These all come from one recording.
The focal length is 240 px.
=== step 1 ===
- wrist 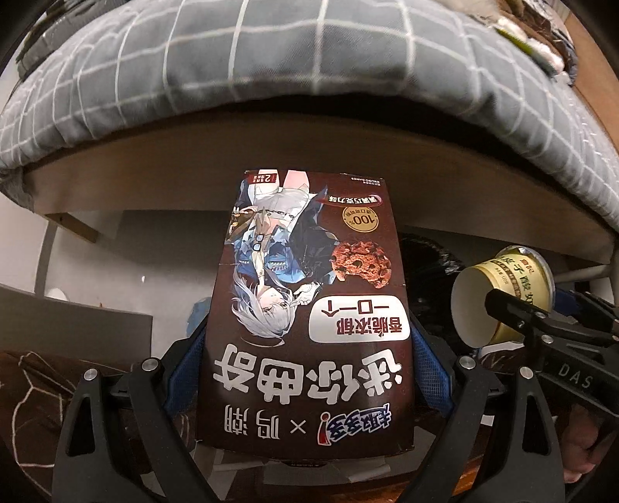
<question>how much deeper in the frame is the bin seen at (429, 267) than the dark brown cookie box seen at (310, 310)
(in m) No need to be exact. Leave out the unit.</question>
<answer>0.21</answer>
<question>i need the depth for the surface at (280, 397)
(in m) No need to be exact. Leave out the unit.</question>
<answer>0.08</answer>
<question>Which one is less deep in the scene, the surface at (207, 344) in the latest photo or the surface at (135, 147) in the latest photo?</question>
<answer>surface at (207, 344) in the latest photo</answer>
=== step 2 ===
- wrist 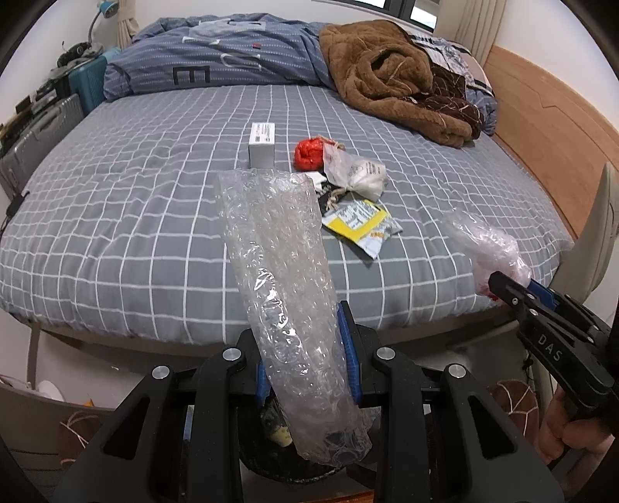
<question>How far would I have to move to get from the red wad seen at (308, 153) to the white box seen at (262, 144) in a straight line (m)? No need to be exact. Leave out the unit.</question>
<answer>0.09</answer>
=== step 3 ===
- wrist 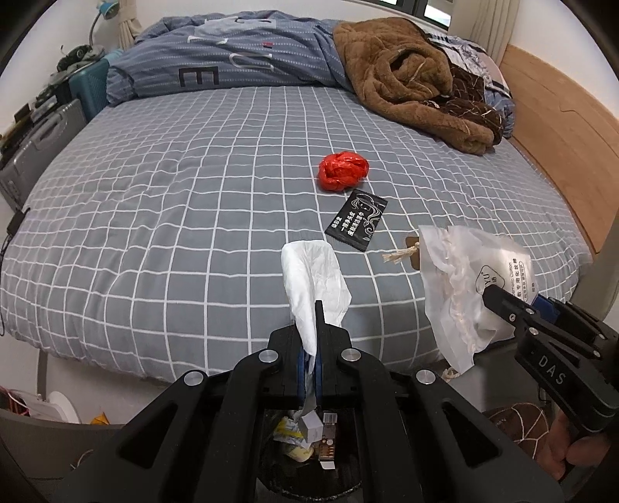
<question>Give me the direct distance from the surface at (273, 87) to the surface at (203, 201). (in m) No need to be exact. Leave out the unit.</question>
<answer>0.63</answer>
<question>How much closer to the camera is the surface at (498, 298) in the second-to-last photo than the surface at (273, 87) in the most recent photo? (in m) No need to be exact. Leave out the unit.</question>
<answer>0.54</answer>
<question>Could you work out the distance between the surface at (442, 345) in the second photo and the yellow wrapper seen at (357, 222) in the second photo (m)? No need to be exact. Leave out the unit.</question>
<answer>0.76</answer>
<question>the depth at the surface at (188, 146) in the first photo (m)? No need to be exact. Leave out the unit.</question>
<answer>0.18</answer>
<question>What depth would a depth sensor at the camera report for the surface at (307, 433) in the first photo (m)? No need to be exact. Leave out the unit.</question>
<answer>0.07</answer>
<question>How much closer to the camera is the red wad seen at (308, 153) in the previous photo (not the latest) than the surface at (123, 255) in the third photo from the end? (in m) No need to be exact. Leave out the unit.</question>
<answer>0.17</answer>
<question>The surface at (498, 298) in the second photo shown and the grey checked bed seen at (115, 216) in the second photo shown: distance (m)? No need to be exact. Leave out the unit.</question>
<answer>0.49</answer>
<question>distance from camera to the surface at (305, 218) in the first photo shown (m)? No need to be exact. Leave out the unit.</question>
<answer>0.11</answer>
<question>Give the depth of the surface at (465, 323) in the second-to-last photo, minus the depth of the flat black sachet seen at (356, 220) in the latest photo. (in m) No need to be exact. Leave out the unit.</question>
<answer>0.20</answer>
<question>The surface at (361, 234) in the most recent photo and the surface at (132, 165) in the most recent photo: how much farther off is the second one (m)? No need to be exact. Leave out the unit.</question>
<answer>0.05</answer>
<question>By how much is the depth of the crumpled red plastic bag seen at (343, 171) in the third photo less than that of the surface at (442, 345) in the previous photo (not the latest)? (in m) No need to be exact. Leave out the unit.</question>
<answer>0.43</answer>
